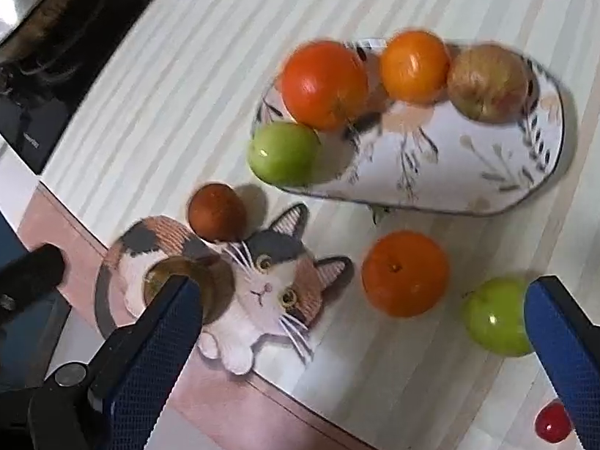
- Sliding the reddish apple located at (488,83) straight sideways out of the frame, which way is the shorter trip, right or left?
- Right.
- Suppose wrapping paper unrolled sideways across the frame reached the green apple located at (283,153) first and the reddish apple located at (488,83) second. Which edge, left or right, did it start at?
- Left.
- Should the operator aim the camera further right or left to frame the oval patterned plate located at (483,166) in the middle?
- Right.
